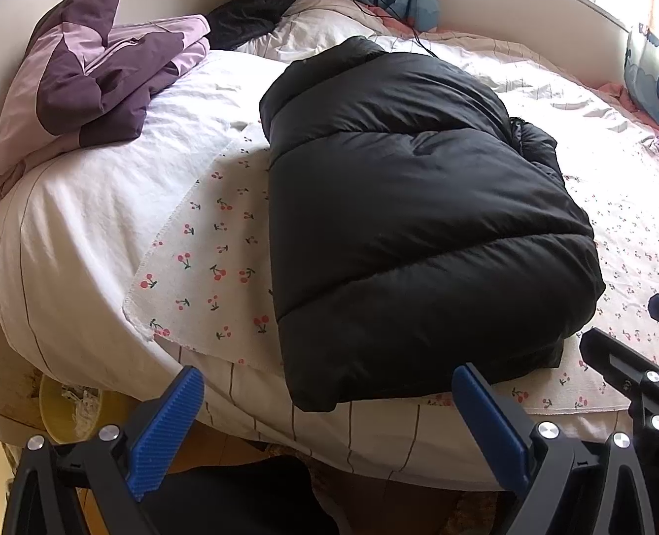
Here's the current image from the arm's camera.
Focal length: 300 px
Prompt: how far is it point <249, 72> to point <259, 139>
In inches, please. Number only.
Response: 7.4

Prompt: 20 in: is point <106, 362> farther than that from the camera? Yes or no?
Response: No

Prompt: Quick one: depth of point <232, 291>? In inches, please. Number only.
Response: 9.8

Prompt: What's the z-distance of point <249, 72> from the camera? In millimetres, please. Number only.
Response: 443

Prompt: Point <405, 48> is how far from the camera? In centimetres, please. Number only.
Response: 64.9

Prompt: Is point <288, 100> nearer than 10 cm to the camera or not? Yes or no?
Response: No

